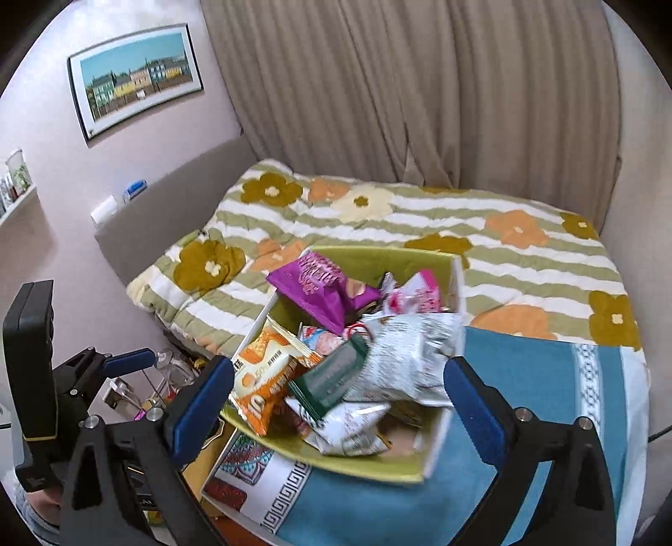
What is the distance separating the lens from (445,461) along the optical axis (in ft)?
0.869

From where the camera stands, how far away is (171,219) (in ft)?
3.308

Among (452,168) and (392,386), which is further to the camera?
(452,168)

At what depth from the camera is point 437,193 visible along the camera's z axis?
107.4 centimetres

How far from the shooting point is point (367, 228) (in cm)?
99.7

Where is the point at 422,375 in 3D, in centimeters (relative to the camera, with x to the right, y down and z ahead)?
(7.4, 7.6, 20.6)

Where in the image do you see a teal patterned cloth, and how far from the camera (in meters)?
(546,387), 0.288 meters

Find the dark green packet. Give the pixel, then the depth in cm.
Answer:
(330, 376), 25.4 cm

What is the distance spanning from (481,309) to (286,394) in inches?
23.15

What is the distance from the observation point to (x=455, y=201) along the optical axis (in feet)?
3.301

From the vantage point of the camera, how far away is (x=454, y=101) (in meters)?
0.868

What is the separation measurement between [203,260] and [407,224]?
0.806m

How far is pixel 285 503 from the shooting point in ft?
0.853

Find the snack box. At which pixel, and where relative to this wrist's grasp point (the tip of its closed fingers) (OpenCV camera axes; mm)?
(366, 466), offset (27, 139, 78)

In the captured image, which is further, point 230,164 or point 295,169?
point 295,169

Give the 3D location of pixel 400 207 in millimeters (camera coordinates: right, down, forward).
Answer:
(273, -345, 1061)

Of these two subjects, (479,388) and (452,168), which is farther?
(452,168)

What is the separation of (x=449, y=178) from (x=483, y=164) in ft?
0.675

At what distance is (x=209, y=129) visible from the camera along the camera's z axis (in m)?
1.151

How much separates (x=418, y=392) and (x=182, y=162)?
141.7 cm

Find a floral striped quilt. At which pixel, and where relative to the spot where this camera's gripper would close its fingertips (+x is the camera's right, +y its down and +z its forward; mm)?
(420, 235), offset (307, -228, 783)
